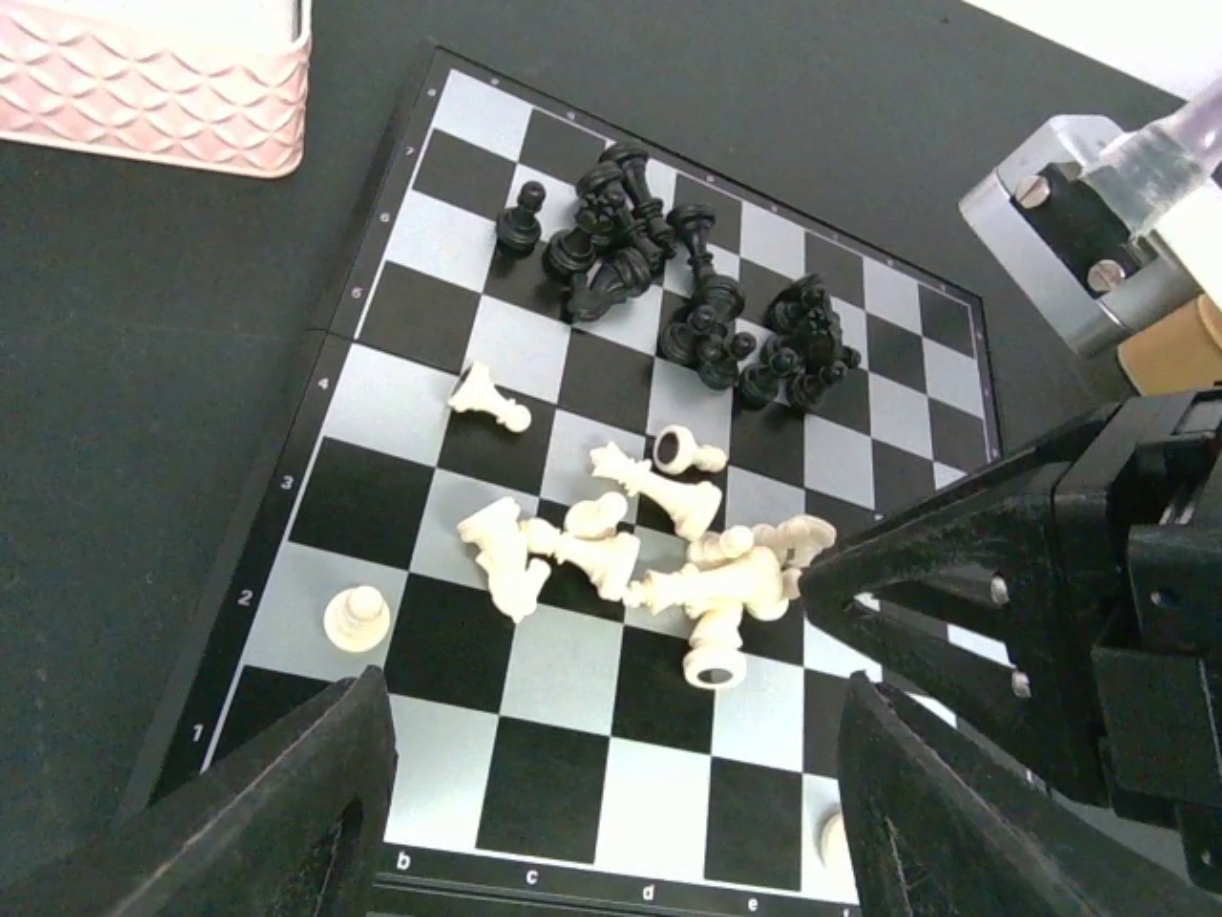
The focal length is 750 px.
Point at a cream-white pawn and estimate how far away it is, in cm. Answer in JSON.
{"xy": [478, 392], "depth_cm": 21.7}
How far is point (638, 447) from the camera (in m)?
0.244
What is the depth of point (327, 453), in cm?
20.3
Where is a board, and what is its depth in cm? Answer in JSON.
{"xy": [575, 778], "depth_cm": 19.5}
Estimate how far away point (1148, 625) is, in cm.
11.6
